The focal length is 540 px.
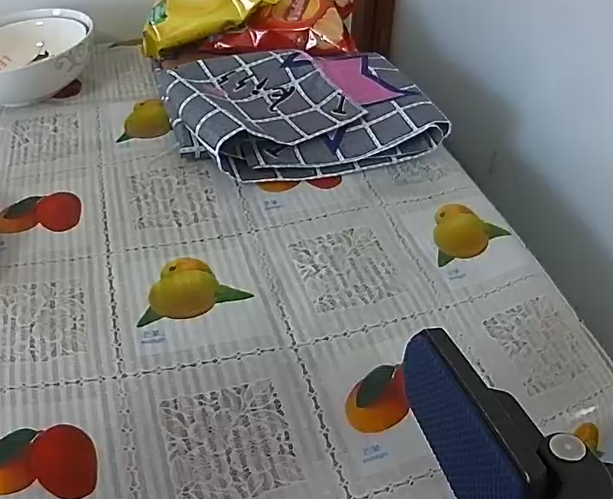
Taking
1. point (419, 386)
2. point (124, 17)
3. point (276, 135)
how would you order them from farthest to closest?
point (124, 17) → point (276, 135) → point (419, 386)

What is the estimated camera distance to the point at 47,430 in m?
0.309

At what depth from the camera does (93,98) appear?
0.587 meters

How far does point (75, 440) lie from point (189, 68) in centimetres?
41.2

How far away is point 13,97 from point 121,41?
244 mm

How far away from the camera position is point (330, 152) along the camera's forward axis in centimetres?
51.4

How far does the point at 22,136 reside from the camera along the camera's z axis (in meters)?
0.517

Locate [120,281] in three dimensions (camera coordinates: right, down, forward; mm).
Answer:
(-144, 27, 406)

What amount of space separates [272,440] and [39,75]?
1.507 feet

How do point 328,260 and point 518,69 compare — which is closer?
point 328,260

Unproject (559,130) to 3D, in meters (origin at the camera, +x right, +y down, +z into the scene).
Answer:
(0.291, -0.122, 0.552)

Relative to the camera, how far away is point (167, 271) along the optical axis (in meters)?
0.419

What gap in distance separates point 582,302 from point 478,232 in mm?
209

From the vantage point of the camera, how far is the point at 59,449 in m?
0.303

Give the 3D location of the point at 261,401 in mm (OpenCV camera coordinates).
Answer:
(-27, 101, 348)

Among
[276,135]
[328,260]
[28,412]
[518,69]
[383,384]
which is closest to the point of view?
[28,412]

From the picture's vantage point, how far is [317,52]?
62.3 centimetres

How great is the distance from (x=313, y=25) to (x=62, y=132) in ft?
1.066

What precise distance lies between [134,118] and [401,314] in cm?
35.7

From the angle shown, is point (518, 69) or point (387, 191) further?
point (518, 69)

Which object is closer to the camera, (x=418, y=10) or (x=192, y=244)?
(x=192, y=244)

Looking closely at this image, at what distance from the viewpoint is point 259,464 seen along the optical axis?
0.318 m

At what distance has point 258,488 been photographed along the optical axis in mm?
307
